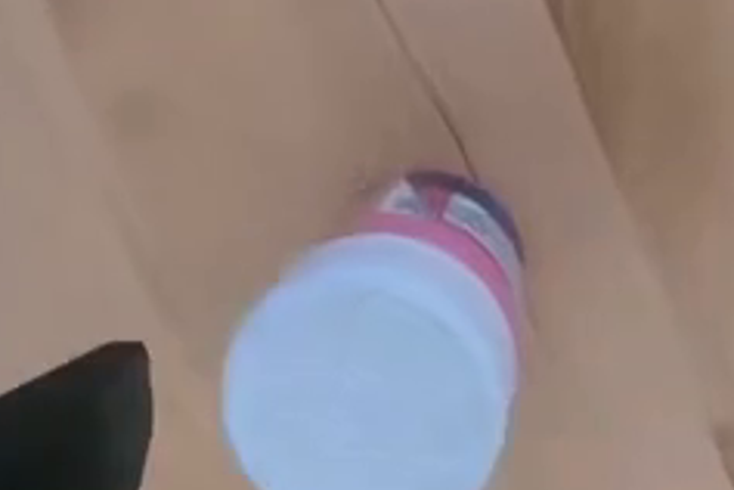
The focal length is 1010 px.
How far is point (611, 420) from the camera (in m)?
0.206
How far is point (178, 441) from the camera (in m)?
0.222
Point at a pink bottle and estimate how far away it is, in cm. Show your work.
Position in the image: (376, 379)
Edge pixels: (297, 265), (497, 465)
Size in pixels = √((497 - 297)² + (465 - 265)²) = 283 px
Actual size ≈ 3.6 cm
Distance from the camera = focal length × actual size / size in pixels = 1010 × 3.6 / 283 = 12.8 cm
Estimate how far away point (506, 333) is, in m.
0.139
